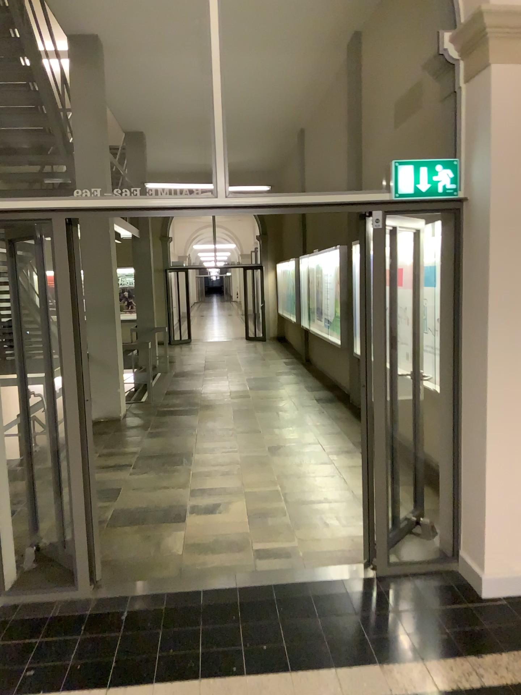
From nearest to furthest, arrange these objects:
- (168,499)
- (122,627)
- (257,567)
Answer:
(122,627) < (257,567) < (168,499)

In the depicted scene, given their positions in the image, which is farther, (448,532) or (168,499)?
(168,499)

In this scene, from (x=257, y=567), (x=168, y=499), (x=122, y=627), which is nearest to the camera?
(x=122, y=627)

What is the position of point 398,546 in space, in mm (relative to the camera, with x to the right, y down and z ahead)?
(886, 1306, 3650)

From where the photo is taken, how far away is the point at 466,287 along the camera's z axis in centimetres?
312

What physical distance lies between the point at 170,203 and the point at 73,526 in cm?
195

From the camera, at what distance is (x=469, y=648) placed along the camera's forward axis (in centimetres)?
267

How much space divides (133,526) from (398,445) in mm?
1969

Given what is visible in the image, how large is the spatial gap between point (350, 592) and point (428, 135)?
9.03 ft

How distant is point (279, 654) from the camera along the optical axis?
2.67 m

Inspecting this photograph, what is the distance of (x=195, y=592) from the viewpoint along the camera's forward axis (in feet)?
10.6

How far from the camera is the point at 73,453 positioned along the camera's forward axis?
3.19 metres

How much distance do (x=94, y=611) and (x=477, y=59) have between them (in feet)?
11.3

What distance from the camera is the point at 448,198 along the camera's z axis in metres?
3.11

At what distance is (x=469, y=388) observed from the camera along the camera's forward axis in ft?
10.3

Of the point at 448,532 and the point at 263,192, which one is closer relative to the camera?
the point at 263,192

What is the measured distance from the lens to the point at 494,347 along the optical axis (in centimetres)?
300

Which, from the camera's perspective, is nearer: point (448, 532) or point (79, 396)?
point (79, 396)

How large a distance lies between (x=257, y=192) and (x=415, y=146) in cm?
134

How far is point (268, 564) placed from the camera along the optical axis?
3537 millimetres

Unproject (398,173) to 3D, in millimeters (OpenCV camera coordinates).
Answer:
(751, -894, 3094)

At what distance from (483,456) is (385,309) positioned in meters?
1.02

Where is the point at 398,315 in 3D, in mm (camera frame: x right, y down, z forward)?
(840, -150, 3461)
